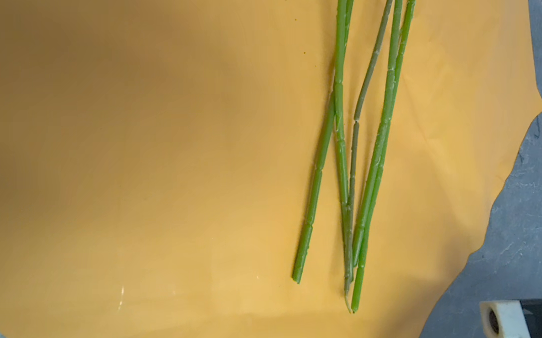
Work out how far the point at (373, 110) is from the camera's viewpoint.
About 25.6 cm.

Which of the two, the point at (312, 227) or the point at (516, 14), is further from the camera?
The point at (516, 14).

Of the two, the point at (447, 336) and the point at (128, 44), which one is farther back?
The point at (447, 336).

